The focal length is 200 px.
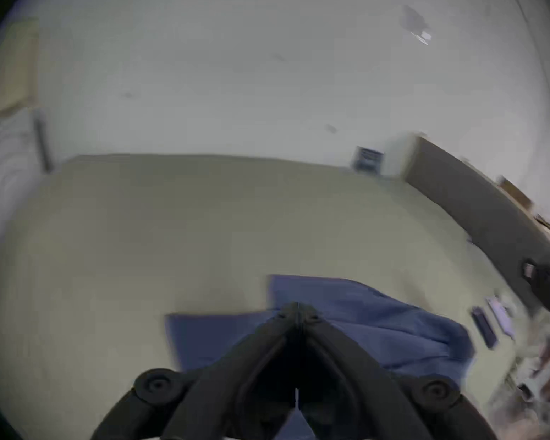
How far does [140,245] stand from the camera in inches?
15.34

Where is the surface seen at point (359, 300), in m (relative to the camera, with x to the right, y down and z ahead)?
(0.165, 0.160, 0.354)

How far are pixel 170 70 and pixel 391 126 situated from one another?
1171 millimetres

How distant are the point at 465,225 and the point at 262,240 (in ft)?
3.148

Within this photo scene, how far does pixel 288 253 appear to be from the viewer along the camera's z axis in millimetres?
462

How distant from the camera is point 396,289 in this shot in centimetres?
42.1

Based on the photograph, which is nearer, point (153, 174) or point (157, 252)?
point (157, 252)

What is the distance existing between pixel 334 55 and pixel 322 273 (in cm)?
91.4

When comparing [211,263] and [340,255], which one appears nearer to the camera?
[211,263]

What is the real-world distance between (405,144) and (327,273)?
1127 mm

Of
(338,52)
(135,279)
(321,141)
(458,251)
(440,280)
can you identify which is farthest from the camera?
(321,141)

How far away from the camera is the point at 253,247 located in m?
0.460

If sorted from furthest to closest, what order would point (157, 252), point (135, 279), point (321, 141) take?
point (321, 141) → point (157, 252) → point (135, 279)

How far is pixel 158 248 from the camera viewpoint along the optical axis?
397 mm

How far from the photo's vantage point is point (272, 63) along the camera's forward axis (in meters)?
0.685

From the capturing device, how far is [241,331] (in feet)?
0.922

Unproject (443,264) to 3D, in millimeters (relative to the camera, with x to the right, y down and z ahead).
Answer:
(575, 157, 516)

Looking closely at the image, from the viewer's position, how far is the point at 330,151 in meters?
1.019

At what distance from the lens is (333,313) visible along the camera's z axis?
1.075 feet

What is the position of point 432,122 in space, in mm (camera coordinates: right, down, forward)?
(1023, -666, 958)

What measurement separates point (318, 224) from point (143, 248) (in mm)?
460

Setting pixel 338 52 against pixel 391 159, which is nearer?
pixel 338 52

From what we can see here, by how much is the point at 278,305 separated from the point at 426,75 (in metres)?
1.391
